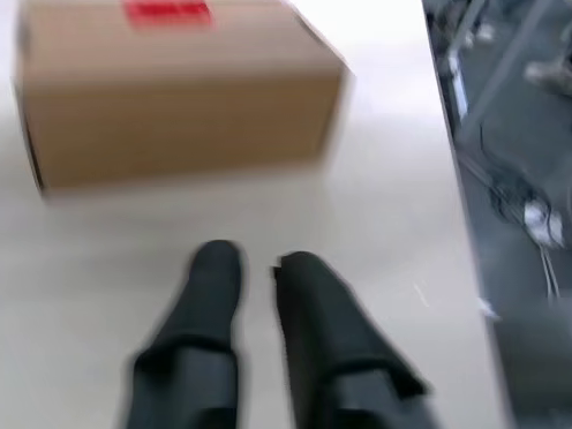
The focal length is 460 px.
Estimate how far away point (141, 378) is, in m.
0.07
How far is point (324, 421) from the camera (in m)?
0.07
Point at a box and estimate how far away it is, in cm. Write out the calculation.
Position in the image: (173, 83)
Edges: (16, 92), (340, 84)
Apparent size = √((340 − 16)² + (92 − 84)²) = 324 px
True size ≈ 13.8 cm
Distance from the camera = focal length × true size ÷ apparent size = 460 × 13.8 ÷ 324 = 19.6 cm
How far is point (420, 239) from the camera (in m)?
0.22
